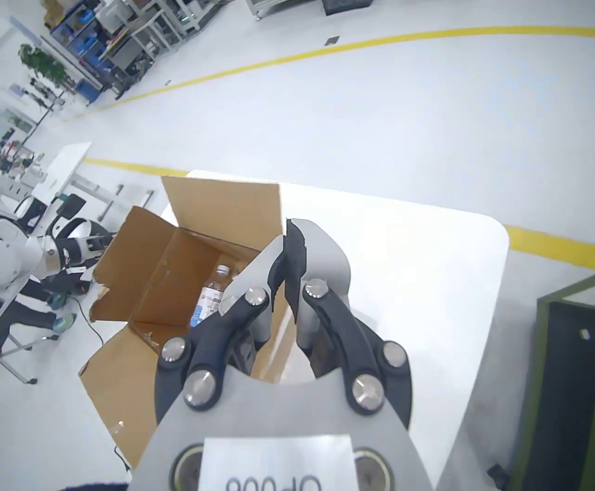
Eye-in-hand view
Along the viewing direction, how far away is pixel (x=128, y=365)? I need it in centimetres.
38 cm
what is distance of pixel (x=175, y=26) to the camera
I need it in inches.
147 in
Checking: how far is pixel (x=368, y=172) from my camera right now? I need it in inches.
49 in
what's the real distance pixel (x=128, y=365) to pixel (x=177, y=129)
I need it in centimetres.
272 cm
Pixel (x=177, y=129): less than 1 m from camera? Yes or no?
no
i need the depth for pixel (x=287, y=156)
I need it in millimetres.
1573 mm
